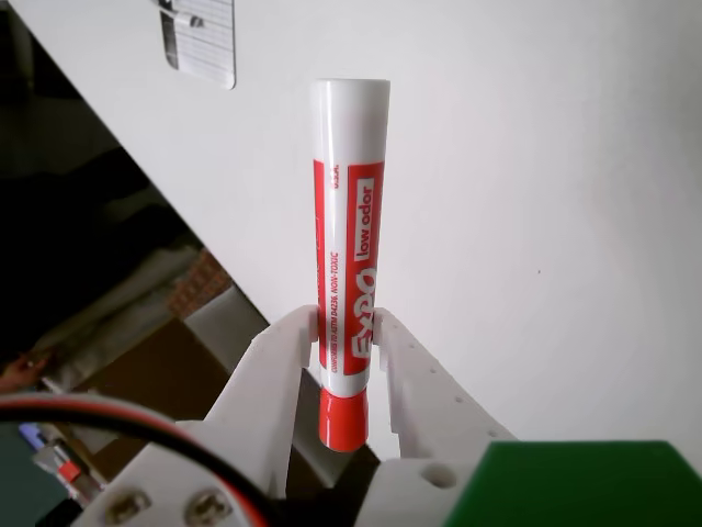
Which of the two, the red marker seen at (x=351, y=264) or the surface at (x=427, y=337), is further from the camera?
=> the surface at (x=427, y=337)
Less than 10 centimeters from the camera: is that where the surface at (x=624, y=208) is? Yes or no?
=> no
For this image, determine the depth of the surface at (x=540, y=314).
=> ~27.3 centimeters
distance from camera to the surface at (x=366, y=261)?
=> ~12.6 centimeters
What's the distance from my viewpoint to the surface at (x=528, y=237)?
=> ~24.6 centimeters
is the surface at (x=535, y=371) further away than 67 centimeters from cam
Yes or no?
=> no
